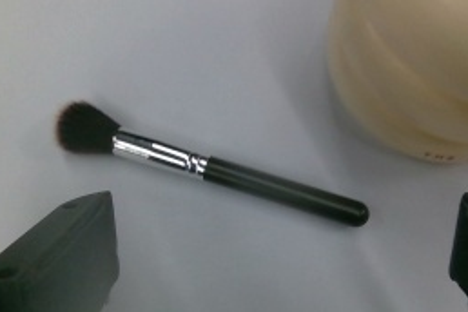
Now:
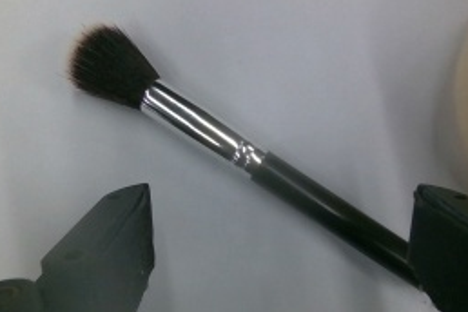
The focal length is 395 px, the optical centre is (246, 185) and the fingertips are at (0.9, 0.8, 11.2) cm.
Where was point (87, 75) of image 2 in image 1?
[69, 138]
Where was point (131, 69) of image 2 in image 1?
[98, 126]
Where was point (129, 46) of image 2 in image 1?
[94, 111]
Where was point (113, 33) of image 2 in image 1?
[81, 105]
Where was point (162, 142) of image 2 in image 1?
[135, 173]
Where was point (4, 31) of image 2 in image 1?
[5, 125]
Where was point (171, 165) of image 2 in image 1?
[145, 188]
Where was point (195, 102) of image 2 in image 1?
[152, 137]
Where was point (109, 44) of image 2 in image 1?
[79, 113]
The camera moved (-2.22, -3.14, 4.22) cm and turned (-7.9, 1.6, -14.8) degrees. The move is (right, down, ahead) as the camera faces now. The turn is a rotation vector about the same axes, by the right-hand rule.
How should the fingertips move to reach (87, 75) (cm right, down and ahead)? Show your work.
Same point in image 1: (69, 138)
Lens distortion: small
With the camera's turn undone = (69, 138) rotated by (7.9, -1.6, 14.8) degrees = (75, 33)
Parallax in y = 33 - 75 = -42 px
Pixels from centre = 33 - 185 = -152 px
Depth = (focal length * move down - pixels from centre * move ahead) / parallax = (395 * (-3.14) - (-152) * 4.22) / (-42) = (-1240.3 - (-641.44)) / (-42) = -598.86 / (-42) = 14.3 cm
Right of the camera = (x - centre x) * depth / focal length = (87 - 246) * 14.3 / 395 = -5.8 cm
Down from the camera = (y - centre y) * depth / focal length = (75 - 185) * 14.3 / 395 = -4.0 cm
From the fingertips = (right, down, depth) - fingertips = (-5.8, -4.0, 14.3) - (0.9, 0.8, 11.2) = (-6.7, -4.8, 3.1) cm
Between the fingers? no
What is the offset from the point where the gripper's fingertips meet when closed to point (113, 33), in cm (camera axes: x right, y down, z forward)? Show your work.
Same point in image 1: (81, 105)
Lens distortion: small
With the camera's turn undone = (81, 105) rotated by (7.9, -1.6, 14.8) degrees = (95, 1)
Parallax in y = 1 - 33 = -32 px
Pixels from centre = 1 - 185 = -184 px
Depth = (focal length * move down - pixels from centre * move ahead) / parallax = (395 * (-3.14) - (-184) * 4.22) / (-32) = (-1240.3 - (-776.48)) / (-32) = -463.82 / (-32) = 14.5 cm
Right of the camera = (x - centre x) * depth / focal length = (113 - 246) * 14.5 / 395 = -4.9 cm
Down from the camera = (y - centre y) * depth / focal length = (33 - 185) * 14.5 / 395 = -5.6 cm
From the fingertips = (right, down, depth) - fingertips = (-4.9, -5.6, 14.5) - (0.9, 0.8, 11.2) = (-5.8, -6.4, 3.3) cm
Between the fingers? no
